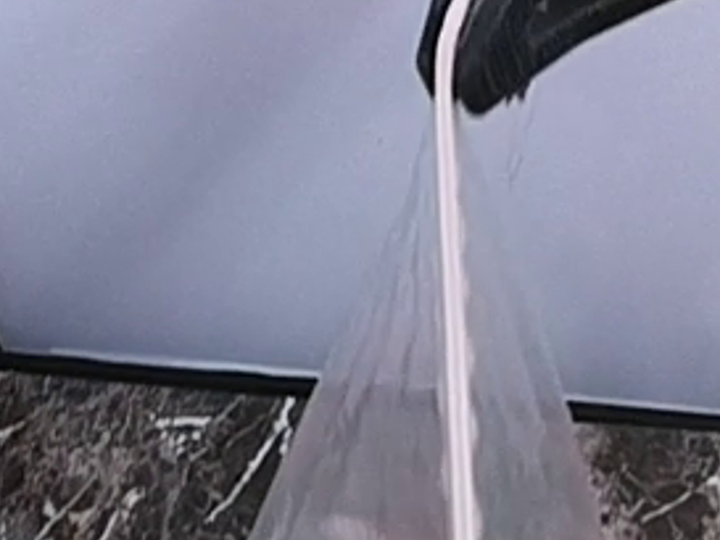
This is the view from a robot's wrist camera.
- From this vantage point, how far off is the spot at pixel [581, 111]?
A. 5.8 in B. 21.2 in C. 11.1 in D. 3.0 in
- B
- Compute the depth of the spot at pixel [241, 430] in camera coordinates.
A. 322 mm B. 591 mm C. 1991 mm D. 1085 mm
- B
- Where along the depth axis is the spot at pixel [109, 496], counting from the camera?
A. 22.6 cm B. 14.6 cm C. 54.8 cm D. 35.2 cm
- C
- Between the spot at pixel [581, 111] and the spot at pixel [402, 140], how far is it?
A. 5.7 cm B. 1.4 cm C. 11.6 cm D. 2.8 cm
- C
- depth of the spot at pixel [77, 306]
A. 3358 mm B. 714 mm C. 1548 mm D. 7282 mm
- B
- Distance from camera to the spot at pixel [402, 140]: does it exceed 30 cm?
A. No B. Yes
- B
